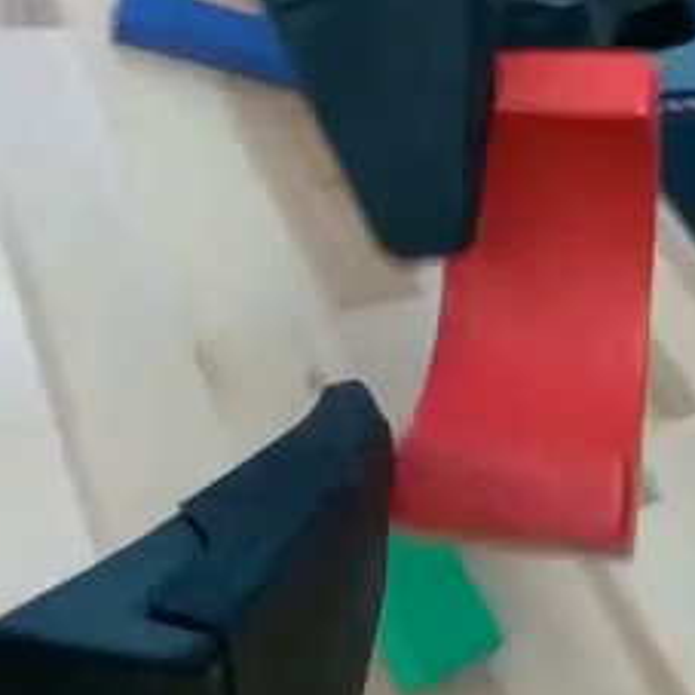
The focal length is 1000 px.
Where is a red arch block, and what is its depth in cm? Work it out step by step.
Pixel: (525, 439)
Opposite edges: (512, 541), (551, 53)
Size in pixels = sqrt((551 - 512)**2 + (541 - 53)**2) = 490 px
Real size ~ 5.9 cm
Depth = focal length * real size / size in pixels = 1000 * 5.9 / 490 = 12.0 cm
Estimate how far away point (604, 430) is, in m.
0.12
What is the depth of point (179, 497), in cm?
27.5
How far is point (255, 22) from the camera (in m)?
0.40
